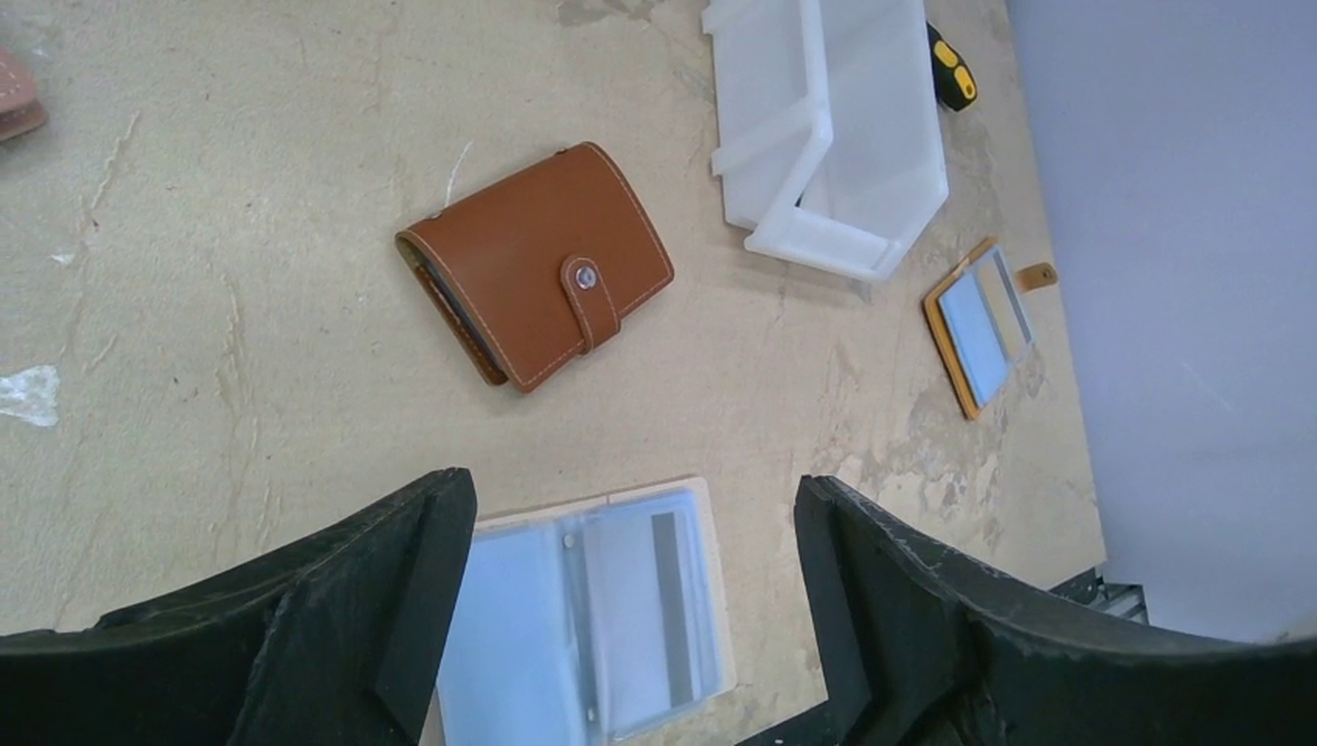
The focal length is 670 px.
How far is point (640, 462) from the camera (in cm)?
31.8
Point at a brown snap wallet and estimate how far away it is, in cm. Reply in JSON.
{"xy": [536, 260], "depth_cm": 27.6}
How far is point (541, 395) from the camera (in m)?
0.29
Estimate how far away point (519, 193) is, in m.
0.28
